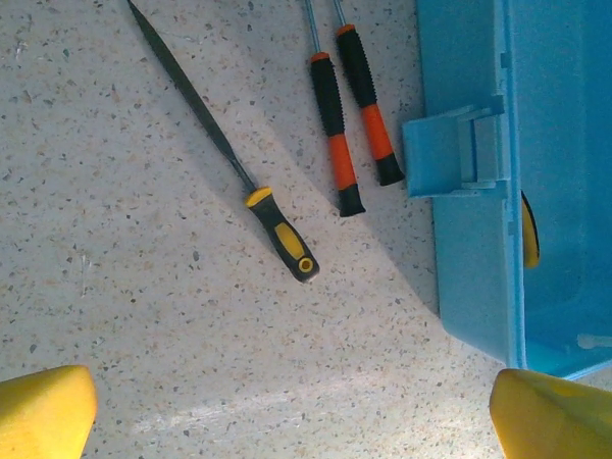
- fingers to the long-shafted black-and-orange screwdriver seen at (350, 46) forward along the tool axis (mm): 186
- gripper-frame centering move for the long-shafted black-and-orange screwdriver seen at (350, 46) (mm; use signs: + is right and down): [32, -71]
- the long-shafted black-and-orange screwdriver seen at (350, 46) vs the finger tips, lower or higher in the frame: higher
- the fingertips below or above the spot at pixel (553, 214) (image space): below
